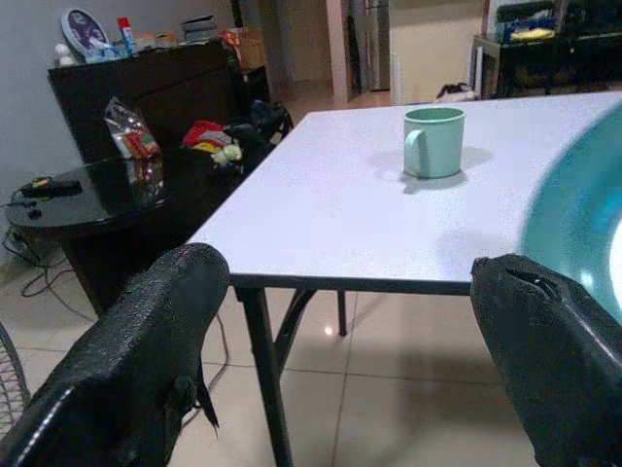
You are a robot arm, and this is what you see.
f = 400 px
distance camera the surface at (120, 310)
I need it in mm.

Depth: 66 mm.

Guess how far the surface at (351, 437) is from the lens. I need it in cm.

Roughly 85.0 cm.

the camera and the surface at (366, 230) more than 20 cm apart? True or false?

True

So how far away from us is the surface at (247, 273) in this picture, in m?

The surface at (247, 273) sits about 0.391 m away.

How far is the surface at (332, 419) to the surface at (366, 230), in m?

Somewhere around 0.623 m.

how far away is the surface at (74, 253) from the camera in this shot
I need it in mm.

The depth is 1161 mm.

